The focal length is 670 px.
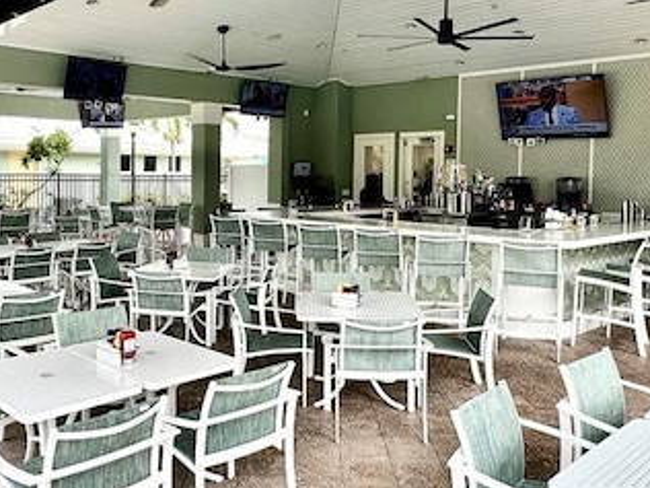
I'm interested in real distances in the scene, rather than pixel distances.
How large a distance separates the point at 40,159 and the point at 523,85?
14.9 meters

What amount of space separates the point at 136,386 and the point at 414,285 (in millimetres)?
4147

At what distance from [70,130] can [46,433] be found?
19910 millimetres

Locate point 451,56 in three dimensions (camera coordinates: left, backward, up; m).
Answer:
(-1.97, -10.68, 2.99)

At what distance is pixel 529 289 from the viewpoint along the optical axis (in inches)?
252

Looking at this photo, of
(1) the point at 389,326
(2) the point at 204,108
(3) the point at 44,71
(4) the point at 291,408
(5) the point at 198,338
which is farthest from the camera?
(2) the point at 204,108

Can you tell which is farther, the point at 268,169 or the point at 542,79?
the point at 268,169

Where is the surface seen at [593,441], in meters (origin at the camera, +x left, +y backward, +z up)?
(-1.02, -2.76, -0.75)

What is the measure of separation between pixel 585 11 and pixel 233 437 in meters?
7.65

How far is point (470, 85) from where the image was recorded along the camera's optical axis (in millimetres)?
11505

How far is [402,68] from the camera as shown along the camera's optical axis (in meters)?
11.7

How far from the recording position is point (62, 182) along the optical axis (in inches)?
685

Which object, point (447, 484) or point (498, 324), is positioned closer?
point (447, 484)

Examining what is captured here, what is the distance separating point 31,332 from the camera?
402cm

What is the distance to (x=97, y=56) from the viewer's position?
9930 millimetres

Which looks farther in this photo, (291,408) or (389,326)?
(389,326)

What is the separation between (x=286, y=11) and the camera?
357 inches

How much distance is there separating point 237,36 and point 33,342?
22.1 ft

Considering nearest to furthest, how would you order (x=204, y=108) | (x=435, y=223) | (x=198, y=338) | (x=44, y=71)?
(x=198, y=338), (x=435, y=223), (x=44, y=71), (x=204, y=108)

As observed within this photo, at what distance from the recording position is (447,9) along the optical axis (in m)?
8.55

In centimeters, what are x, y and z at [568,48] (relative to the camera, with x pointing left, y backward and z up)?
(-345, -980, 282)

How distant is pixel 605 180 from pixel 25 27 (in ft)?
27.9

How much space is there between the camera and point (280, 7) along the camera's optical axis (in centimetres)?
889
